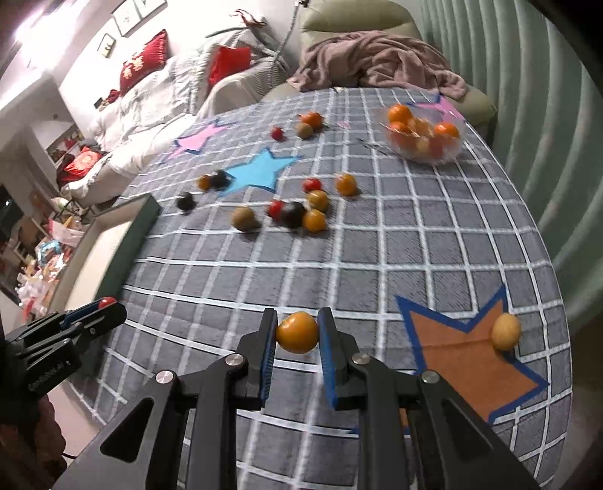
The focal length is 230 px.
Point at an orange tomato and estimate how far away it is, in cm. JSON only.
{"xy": [298, 332], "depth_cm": 10.3}
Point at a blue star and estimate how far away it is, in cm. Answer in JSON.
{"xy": [260, 168], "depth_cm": 32.0}
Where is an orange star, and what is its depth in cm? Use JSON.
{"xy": [460, 362], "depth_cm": 12.1}
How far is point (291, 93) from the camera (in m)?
0.750
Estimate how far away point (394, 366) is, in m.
0.135
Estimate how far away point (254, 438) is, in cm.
12.4
